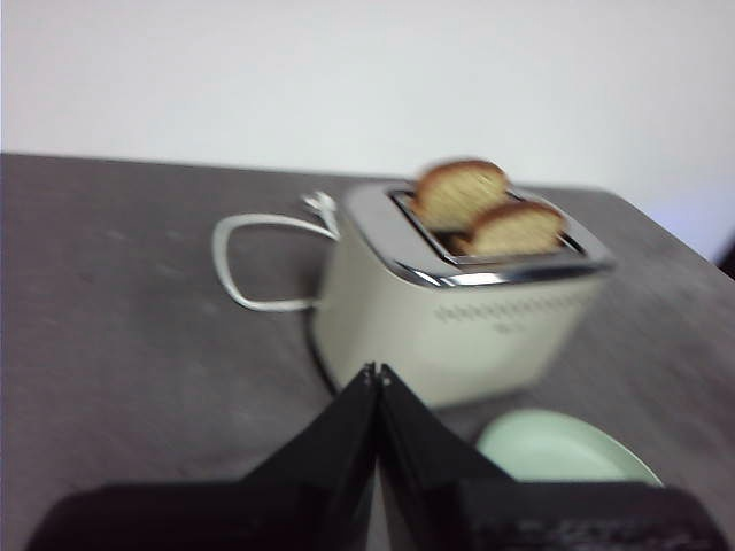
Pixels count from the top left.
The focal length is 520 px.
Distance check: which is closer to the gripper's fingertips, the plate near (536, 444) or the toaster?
toaster

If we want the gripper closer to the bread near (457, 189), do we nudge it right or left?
right

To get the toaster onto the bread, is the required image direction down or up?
up

